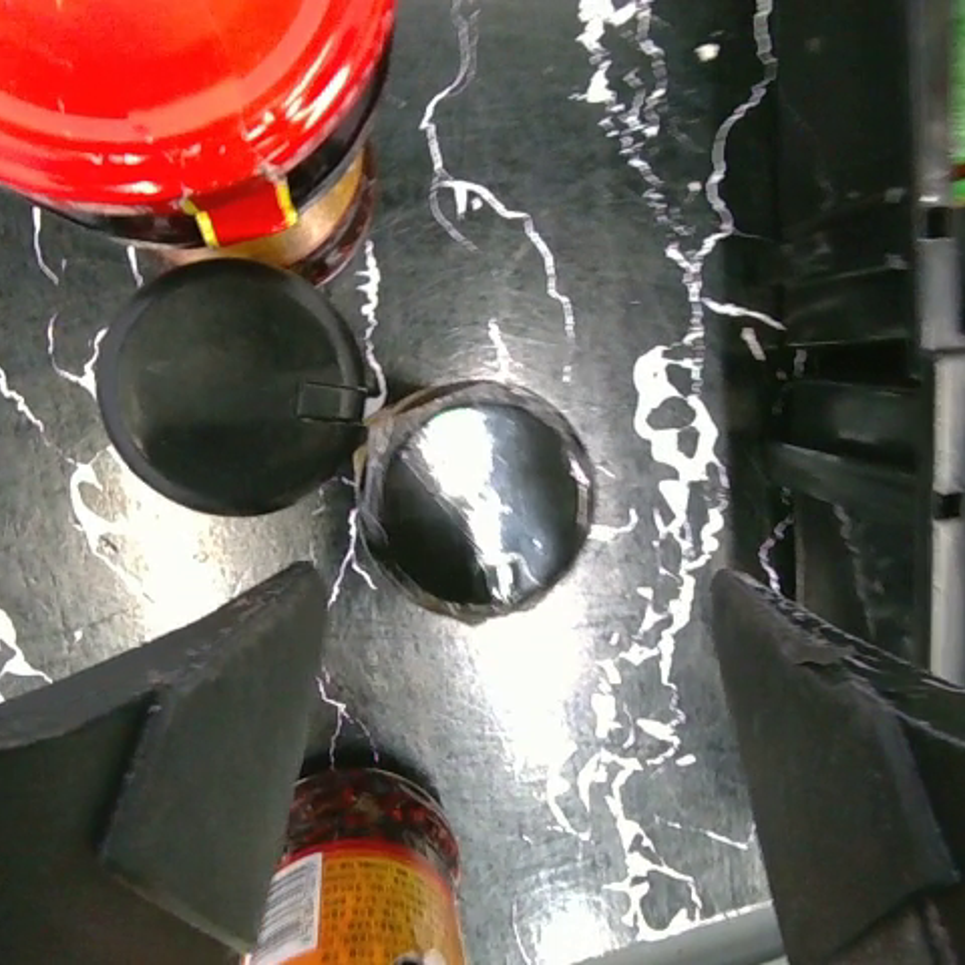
left/right shift for the red-lidded jar @ (366,875) ... 3.8 centimetres to the left
